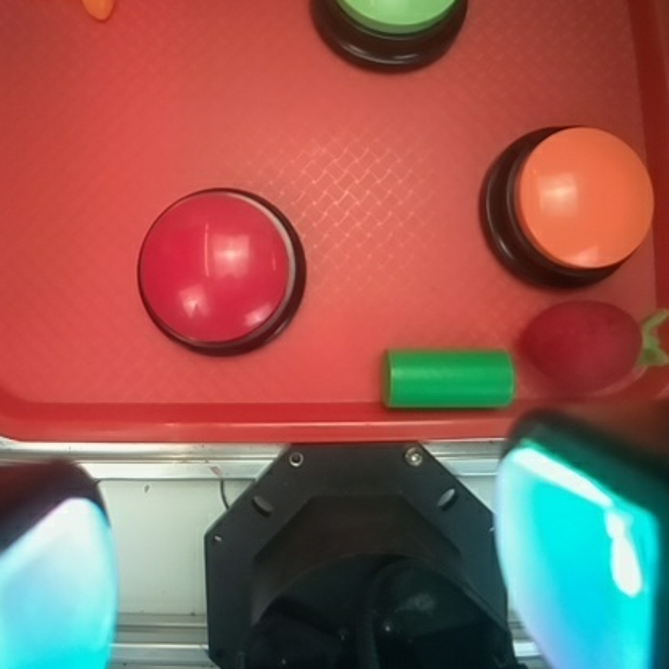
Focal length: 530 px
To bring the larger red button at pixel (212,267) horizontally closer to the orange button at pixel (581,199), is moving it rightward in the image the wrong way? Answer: no
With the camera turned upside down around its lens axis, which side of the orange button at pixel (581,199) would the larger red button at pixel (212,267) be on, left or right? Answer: right
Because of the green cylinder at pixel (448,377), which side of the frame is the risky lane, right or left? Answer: right
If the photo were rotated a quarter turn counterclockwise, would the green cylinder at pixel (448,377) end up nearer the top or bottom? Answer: top
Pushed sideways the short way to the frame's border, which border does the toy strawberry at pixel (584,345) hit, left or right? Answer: right
